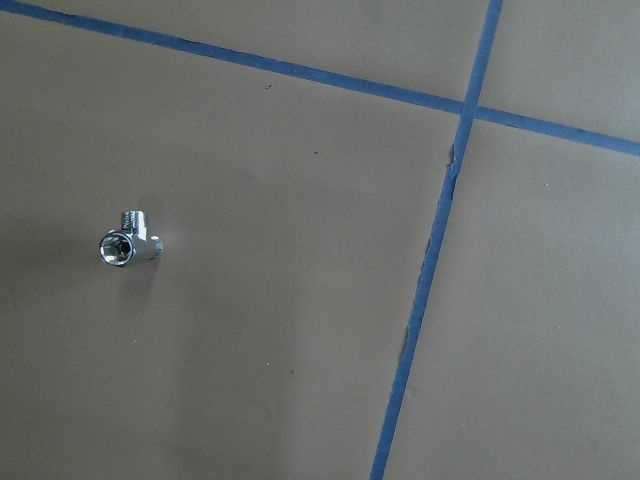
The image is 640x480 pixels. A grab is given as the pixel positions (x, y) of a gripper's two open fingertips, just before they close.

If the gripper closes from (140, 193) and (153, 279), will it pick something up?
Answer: Yes

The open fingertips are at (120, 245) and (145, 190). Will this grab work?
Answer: No

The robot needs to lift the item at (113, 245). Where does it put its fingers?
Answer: [[90, 254], [180, 234]]

